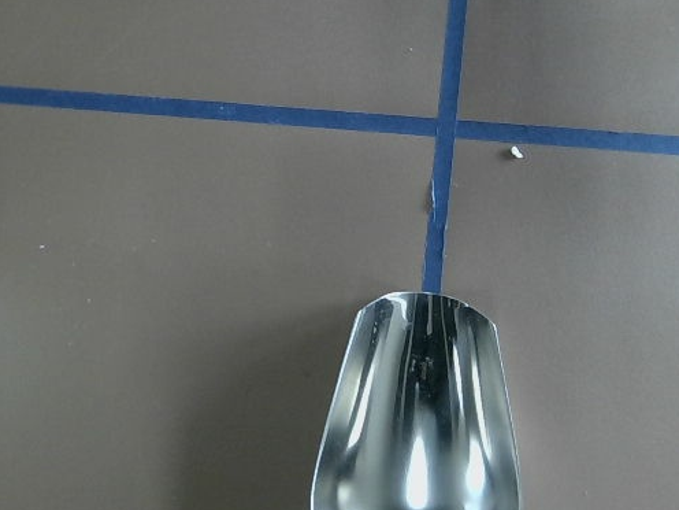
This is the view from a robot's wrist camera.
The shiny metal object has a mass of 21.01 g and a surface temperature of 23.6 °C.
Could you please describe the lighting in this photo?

The lighting is fairly dim, with bright reflections on the shiny metal.

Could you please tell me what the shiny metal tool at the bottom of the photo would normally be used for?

Scooping up loose material

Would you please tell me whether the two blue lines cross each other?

Yes, the two blue lines cross each other.

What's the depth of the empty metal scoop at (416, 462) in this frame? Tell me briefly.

The empty metal scoop at (416, 462) sits 308 mm from the camera.

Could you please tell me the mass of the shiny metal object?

The shiny metal object has a mass of 21.01 g.

